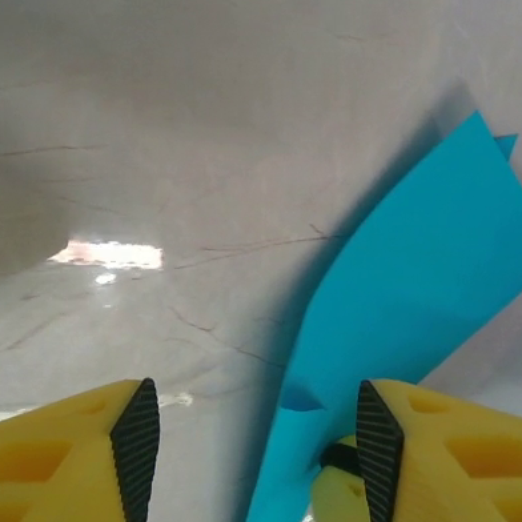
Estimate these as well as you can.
<question>Tell me whether the teal paper at pixel 450,247 is left or right of the end effector.</question>
<answer>right</answer>
<question>How far ahead of the fingertips is the teal paper at pixel 450,247, measured along the gripper's pointing direction?</question>
<answer>3.2 inches</answer>
